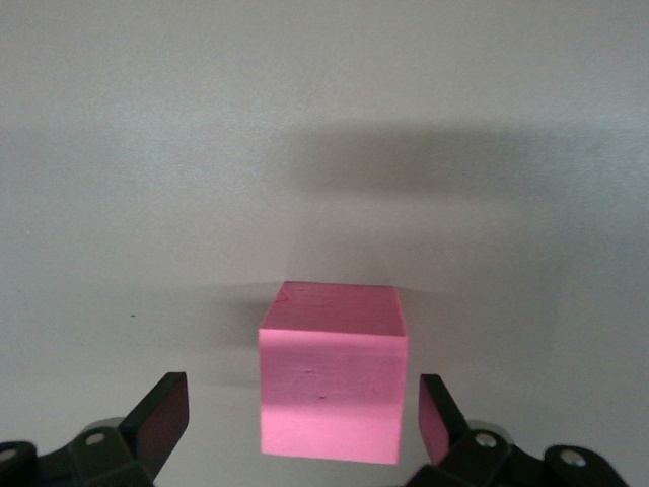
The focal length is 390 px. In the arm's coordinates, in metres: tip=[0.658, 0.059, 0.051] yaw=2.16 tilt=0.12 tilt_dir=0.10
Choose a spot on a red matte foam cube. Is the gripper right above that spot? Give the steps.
Red matte foam cube: at (334, 380)
Where the gripper would land: (303, 396)
Offset right in the image ≈ 0.013 m
Offset up in the image ≈ 0.008 m
Image right, in the arm's axes = (cos(yaw), sin(yaw)) = (cos(2.16), sin(2.16)) = (-0.556, 0.831)
Image up, in the arm's axes = (-sin(yaw), cos(yaw)) = (-0.831, -0.556)
Move = offset right × image right + offset up × image up = 0.013 × (-0.556, 0.831) + 0.008 × (-0.831, -0.556) = (-0.014, 0.006) m
Goal = tip + move = (0.658, 0.059) + (-0.014, 0.006) = (0.644, 0.065) m
Length of the move = √((-0.014)² + 0.006²) = 0.015 m
Lined up (within 0.02 m)? 0.015 < 0.02, so yes
